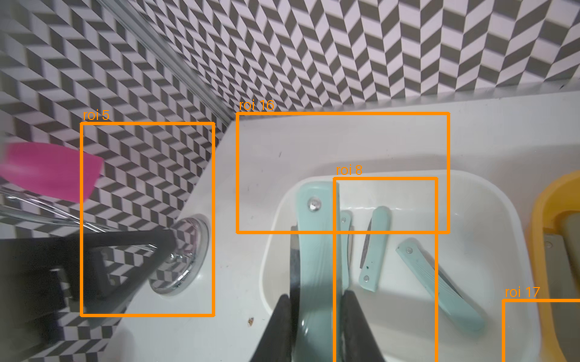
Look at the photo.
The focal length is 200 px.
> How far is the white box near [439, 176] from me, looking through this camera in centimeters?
22.2
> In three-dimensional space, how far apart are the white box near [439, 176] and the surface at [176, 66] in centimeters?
58.6
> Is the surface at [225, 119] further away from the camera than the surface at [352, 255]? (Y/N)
Y
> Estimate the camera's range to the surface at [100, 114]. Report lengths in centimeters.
41.9
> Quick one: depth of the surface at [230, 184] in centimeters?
45.2
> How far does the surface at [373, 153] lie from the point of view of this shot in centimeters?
33.3
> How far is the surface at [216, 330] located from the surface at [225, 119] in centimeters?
51.2
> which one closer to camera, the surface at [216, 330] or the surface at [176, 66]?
surface at [216, 330]
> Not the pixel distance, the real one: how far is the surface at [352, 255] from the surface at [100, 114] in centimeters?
54.8
